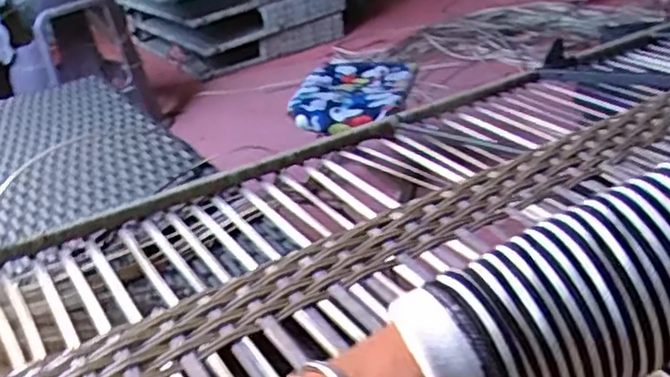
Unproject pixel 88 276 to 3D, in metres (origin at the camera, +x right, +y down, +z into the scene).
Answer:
(-0.225, 0.081, 0.593)

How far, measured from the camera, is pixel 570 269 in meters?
0.260

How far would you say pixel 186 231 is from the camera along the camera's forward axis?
0.649 metres

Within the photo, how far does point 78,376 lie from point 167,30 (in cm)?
194.3

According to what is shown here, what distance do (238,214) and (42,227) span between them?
225 millimetres

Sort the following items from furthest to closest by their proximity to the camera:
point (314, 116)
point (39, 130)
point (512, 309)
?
point (314, 116) > point (39, 130) > point (512, 309)

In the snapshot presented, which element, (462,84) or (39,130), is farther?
(462,84)

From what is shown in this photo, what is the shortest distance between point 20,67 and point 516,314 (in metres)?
1.583

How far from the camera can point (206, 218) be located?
667 mm

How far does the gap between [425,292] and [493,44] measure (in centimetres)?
203.2

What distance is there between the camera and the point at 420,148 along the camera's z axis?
0.768 m

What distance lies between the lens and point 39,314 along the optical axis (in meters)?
0.543

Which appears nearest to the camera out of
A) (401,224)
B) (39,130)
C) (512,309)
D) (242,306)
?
(512,309)

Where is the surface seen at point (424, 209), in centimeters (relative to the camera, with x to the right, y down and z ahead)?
(7.0, 1.6, 50.9)

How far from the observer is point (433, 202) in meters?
0.518

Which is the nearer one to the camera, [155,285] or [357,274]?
[357,274]

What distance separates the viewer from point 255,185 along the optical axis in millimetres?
722

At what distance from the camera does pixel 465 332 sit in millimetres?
250

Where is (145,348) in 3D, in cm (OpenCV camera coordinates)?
(-11.6, 9.8, 39.8)

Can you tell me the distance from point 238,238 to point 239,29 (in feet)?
5.194

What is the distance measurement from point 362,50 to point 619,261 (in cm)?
201.5

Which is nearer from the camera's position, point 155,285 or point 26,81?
point 155,285

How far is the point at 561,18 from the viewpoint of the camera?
95.11 inches
